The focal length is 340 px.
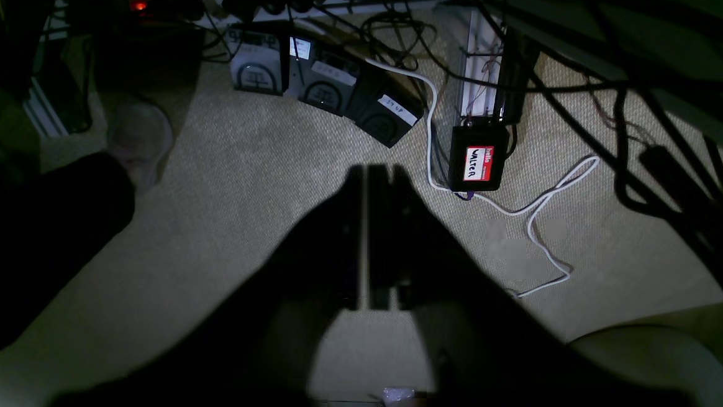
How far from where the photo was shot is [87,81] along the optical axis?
638 mm

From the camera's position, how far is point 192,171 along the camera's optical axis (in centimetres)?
76.0

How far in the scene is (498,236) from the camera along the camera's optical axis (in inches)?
32.93

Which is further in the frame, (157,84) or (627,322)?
(627,322)

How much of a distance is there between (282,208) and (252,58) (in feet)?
1.086

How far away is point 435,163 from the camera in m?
0.727

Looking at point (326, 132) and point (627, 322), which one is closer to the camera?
point (326, 132)

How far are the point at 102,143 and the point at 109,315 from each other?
1.941 ft

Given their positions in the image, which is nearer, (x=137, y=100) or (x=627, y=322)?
(x=137, y=100)

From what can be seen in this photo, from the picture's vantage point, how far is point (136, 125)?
2.222 feet

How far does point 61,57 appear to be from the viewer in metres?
0.586

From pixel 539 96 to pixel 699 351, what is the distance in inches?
37.18

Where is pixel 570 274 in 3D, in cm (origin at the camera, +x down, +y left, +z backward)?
(19.5, -57.0, -89.3)

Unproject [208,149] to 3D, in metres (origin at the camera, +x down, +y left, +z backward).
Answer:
(-0.115, 0.325, -0.731)

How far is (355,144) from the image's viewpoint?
2.327ft

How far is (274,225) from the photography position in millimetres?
829

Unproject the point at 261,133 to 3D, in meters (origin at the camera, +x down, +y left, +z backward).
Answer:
(-0.144, 0.204, -0.705)

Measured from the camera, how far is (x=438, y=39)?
1.944 feet

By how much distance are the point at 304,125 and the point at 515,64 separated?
405 millimetres

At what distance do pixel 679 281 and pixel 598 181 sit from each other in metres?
0.457

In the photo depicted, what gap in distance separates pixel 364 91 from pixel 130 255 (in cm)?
74.9
